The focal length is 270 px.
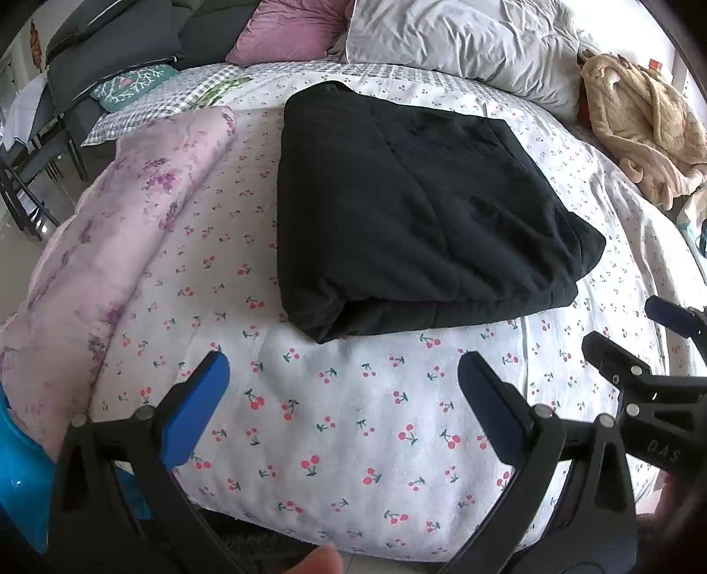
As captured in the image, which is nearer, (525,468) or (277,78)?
(525,468)

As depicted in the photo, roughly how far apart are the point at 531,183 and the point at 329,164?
7.06 inches

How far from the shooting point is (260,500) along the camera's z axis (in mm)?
148

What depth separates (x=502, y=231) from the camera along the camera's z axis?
6.94 inches

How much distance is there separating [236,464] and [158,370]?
0.350ft

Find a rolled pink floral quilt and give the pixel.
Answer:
(101, 247)

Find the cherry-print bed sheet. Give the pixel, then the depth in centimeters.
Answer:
(353, 433), 18.1 centimeters

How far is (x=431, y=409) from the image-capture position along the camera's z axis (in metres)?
0.189

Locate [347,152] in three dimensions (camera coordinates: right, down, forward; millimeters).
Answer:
(4, -97, 190)

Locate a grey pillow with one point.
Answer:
(464, 40)

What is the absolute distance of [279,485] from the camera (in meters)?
0.156

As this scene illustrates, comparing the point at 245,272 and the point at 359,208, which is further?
the point at 245,272

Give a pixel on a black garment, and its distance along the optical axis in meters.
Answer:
[411,216], 0.171 meters

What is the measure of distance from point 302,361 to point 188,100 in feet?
2.539

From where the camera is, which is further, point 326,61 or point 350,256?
point 326,61

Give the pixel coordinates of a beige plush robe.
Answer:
[641, 123]

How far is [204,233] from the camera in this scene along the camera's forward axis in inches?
10.65

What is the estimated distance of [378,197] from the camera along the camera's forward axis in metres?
0.172

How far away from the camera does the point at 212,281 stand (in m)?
0.239

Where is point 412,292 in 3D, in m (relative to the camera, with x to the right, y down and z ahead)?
(0.042, 0.007, 0.160)

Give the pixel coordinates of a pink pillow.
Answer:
(287,31)

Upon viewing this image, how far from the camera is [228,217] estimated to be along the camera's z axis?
282 mm

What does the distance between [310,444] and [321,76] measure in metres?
0.590
